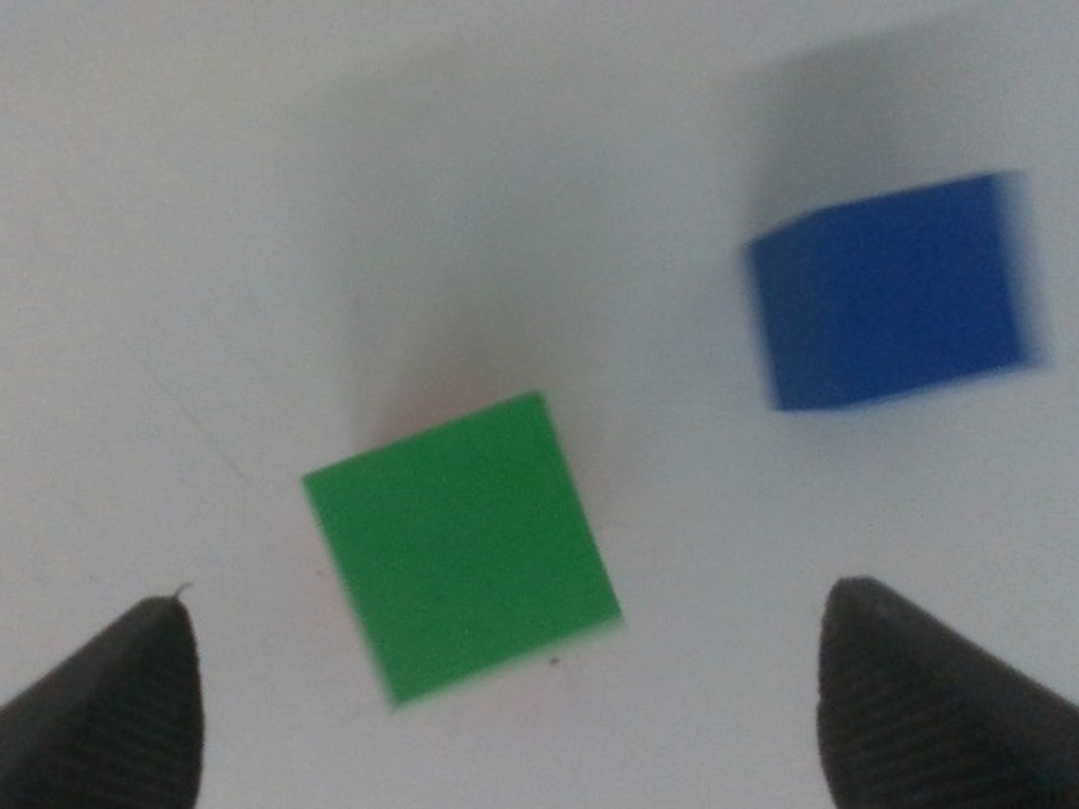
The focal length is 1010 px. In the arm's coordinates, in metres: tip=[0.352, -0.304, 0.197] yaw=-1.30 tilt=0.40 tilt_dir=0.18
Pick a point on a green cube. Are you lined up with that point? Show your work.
Green cube: pixel (452, 515)
Where the gripper would land: (488, 559)
Error right in the picture ≈ -0.007 m
Error up in the picture ≈ 0.009 m
Picture right, in the arm's axes = (cos(yaw), sin(yaw)) = (cos(-1.30), sin(-1.30)) = (0.267, -0.964)
Picture up, in the arm's axes = (-sin(yaw), cos(yaw)) = (0.964, 0.267)
Move = error right × picture right + error up × picture up = -0.007 × (0.267, -0.964) + 0.009 × (0.964, 0.267) = (0.007, 0.009) m
New position = tip + move = (0.352, -0.304) + (0.007, 0.009) = (0.359, -0.295) m
Length of the move = √(0.007² + 0.009²) = 0.011 m
Lined up (within 0.02 m)? 0.011 < 0.02, so yes
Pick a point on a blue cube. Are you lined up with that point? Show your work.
Blue cube: pixel (886, 288)
Where the gripper would land: (488, 559)
Error right in the picture ≈ 0.103 m
Error up in the picture ≈ 0.057 m
Picture right, in the arm's axes = (cos(yaw), sin(yaw)) = (cos(-1.30), sin(-1.30)) = (0.267, -0.964)
Picture up, in the arm's axes = (-sin(yaw), cos(yaw)) = (0.964, 0.267)
Move = error right × picture right + error up × picture up = 0.103 × (0.267, -0.964) + 0.057 × (0.964, 0.267) = (0.082, -0.084) m
New position = tip + move = (0.352, -0.304) + (0.082, -0.084) = (0.434, -0.388) m
Length of the move = √(0.082² + (-0.084)²) = 0.117 m
Lined up (within 0.02 m)? 0.117 ≥ 0.02, so no
